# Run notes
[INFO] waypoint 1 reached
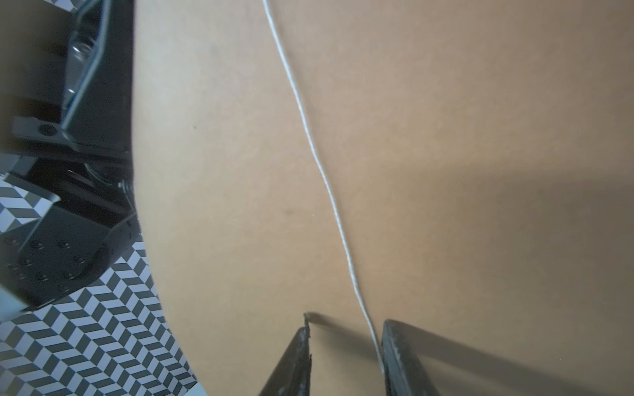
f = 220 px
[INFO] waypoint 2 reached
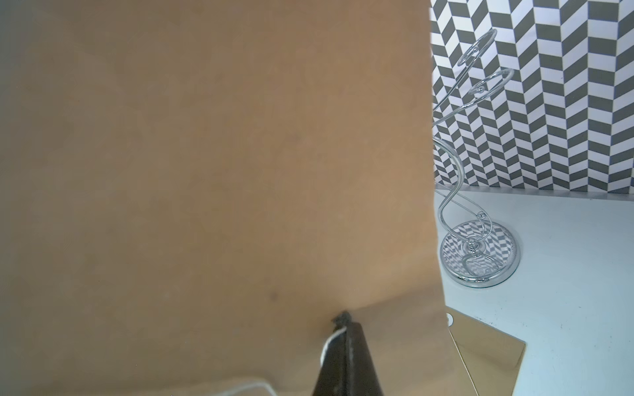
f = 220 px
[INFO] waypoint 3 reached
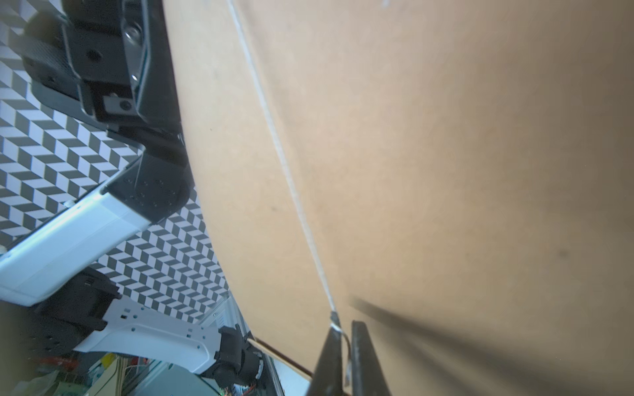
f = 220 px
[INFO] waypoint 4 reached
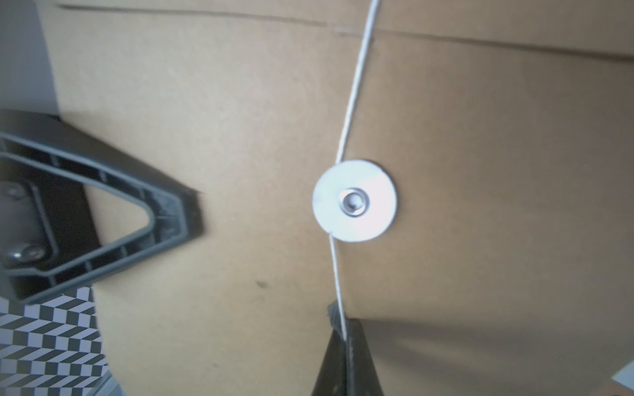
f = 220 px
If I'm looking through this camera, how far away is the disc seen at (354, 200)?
Approx. 0.079 meters

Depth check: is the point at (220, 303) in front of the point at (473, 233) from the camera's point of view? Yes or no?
No

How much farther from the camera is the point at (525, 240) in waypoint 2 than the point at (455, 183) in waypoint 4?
0.351 meters

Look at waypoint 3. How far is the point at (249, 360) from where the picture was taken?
Approx. 0.466 meters

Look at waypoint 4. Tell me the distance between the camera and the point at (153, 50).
Approx. 0.078 meters

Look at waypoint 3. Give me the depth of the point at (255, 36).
Approx. 0.068 meters

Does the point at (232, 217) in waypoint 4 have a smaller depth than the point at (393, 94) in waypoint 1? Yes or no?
No

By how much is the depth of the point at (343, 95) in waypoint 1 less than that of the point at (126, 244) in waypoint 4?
0.027 meters

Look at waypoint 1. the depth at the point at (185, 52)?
Approx. 0.076 meters

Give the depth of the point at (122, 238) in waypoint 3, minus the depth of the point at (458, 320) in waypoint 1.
0.180 meters

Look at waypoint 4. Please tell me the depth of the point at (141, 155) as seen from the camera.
Approx. 0.089 meters

